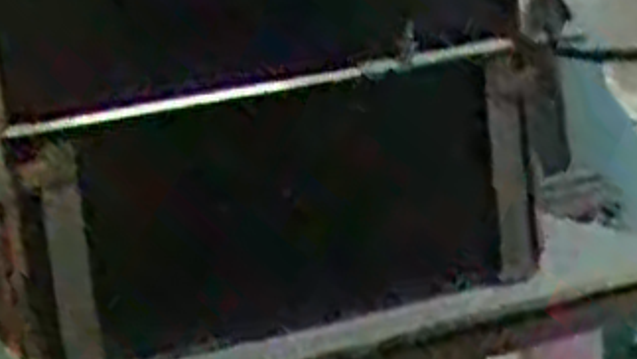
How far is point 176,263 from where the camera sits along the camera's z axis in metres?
1.139

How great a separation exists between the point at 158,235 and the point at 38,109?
0.149 metres

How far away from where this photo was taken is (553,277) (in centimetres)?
123.6

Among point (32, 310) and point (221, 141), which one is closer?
point (32, 310)

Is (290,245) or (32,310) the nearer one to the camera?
(32,310)

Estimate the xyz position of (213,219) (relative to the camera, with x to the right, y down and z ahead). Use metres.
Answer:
(-0.084, 0.032, 1.174)

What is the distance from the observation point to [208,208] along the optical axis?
116.6 centimetres

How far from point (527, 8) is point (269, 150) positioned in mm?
239

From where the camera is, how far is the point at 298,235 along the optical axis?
1.235 metres

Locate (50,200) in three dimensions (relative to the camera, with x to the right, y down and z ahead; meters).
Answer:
(-0.191, 0.015, 1.043)

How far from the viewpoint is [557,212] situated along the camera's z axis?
1227mm

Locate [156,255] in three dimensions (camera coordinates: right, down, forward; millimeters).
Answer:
(-123, 58, 1118)

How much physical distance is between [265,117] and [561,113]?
0.244m

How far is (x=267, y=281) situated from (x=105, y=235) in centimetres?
18.2

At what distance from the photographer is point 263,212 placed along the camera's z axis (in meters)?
1.213

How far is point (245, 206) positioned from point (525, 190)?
22.7 cm

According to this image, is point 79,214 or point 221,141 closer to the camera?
point 79,214

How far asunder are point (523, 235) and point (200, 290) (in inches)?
10.48

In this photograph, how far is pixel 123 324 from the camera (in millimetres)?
1066

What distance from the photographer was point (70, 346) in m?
1.045

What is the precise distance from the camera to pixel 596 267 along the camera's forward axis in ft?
4.137
